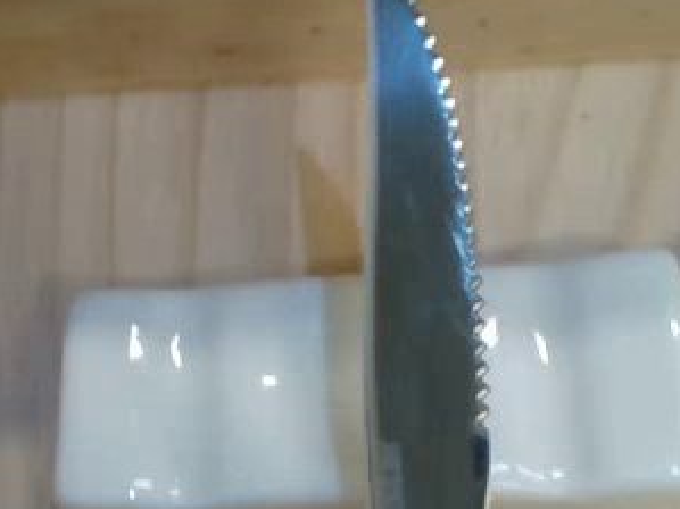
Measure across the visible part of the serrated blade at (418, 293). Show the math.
True size ≈ 1.3 cm
Edges: (367, 295), (476, 292)
Size in the image = √((476 - 367)² + (295 - 292)²) = 109 px
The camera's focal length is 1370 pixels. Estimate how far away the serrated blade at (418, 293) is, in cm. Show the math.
Distance = focal length × true size / size in the image = 1370 × 1.3 / 109 = 16.3 cm
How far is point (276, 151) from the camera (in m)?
0.26
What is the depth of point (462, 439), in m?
0.16
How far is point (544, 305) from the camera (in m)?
0.23
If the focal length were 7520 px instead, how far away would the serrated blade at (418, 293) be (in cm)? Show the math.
Distance = focal length × true size / size in the image = 7520 × 1.3 / 109 = 89.7 cm
